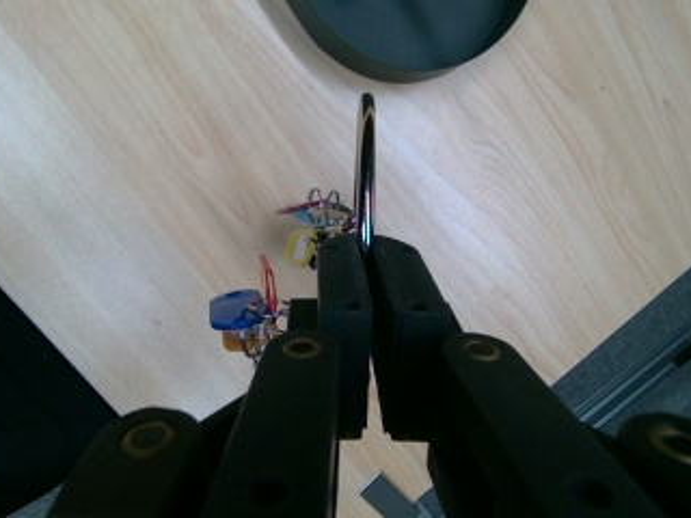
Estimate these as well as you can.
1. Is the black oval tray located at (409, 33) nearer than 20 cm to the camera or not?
No
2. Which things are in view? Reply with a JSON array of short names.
["black gripper", "shiny metal ring", "bunches of keys", "dark round tray", "light wooden table"]
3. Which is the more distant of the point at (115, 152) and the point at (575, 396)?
Looks like the point at (575, 396).
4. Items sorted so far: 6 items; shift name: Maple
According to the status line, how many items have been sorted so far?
6 items
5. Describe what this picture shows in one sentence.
A black gripper holds a shiny metal ring above a light wooden table, with bunches of colourful-tagged keys below and a dark round tray at the top.
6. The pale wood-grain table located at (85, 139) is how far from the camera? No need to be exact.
Maybe 26 cm.
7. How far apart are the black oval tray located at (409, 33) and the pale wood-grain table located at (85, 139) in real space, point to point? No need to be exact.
About 20 cm, straight-line.
